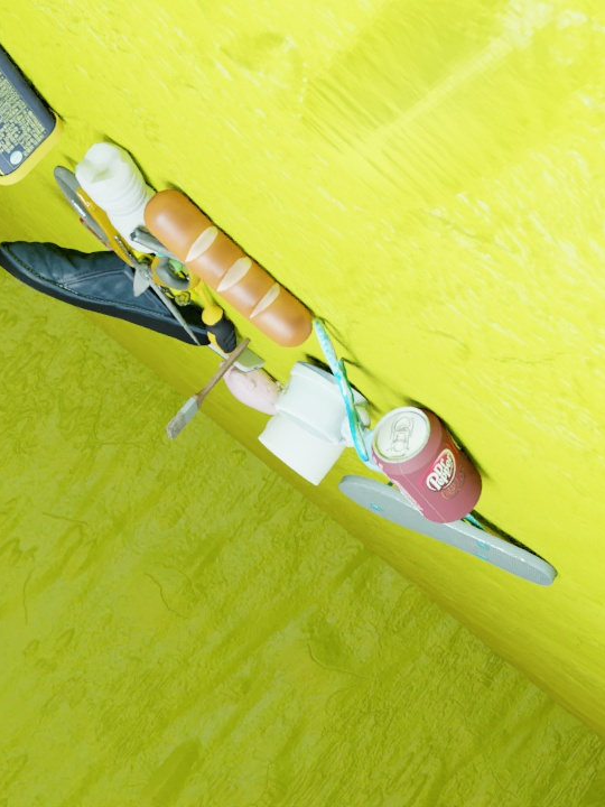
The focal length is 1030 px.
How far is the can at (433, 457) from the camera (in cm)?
87.2
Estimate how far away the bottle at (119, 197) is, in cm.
84.2
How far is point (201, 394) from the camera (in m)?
1.161
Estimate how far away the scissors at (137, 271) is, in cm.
99.1
